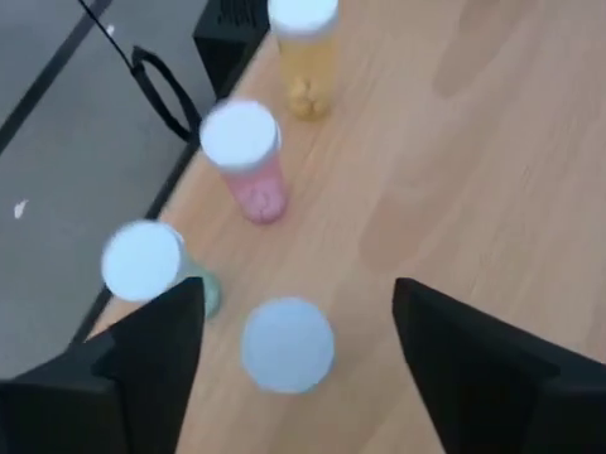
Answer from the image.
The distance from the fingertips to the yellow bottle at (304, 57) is 104 mm.
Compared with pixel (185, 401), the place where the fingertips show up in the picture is higher.
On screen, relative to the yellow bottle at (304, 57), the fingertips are lower.
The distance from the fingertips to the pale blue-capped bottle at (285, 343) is 12 mm.
